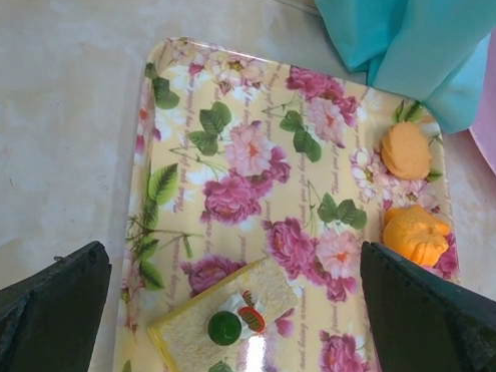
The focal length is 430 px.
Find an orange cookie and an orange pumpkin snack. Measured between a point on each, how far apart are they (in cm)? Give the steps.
Orange cookie: at (405, 146), depth ~ 28.9 cm
Orange pumpkin snack: at (416, 232), depth ~ 25.2 cm
Gap across the image ~ 5.5 cm
Depth gap = 28.9 - 25.2 = 3.7 cm
Distance = sqrt(gap across the image**2 + depth gap**2) = sqrt(5.5**2 + 3.7**2) = 6.6 cm
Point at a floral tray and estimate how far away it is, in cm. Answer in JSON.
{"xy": [263, 180], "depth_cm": 25.8}
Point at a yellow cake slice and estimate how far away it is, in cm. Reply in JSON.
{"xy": [189, 351], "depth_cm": 18.4}
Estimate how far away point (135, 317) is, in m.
0.210
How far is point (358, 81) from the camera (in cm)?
31.2
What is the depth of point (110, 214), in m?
0.224
